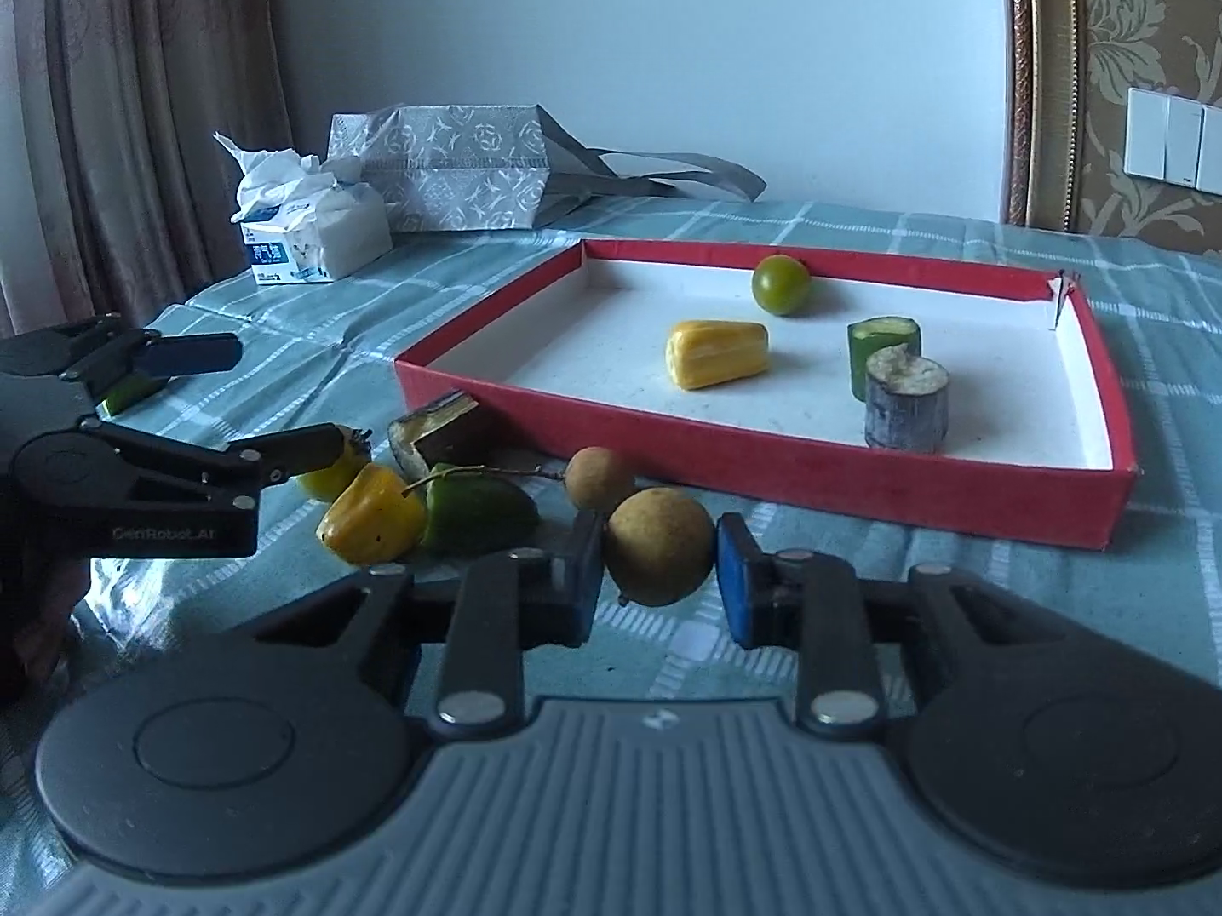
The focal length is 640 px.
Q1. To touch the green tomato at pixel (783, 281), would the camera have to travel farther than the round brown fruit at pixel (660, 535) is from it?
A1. Yes.

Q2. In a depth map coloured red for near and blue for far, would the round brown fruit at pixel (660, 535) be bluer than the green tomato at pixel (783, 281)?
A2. No.

